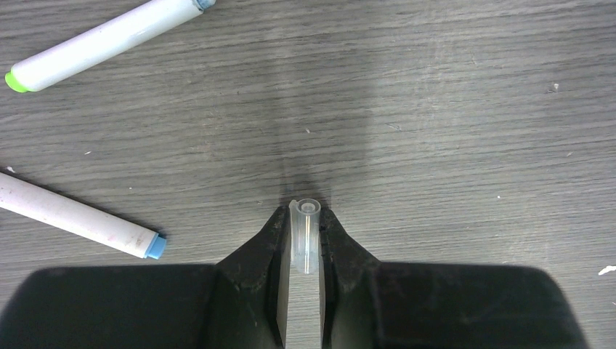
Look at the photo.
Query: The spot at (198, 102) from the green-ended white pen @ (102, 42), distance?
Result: 0.035 m
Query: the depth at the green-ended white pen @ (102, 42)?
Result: 0.100 m
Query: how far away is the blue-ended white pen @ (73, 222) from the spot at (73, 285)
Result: 0.132 m
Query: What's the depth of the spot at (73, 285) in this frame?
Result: 0.033 m
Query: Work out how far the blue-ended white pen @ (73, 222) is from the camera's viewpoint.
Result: 0.137 m
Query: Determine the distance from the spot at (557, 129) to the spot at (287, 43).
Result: 0.115 m
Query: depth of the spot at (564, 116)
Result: 0.125 m
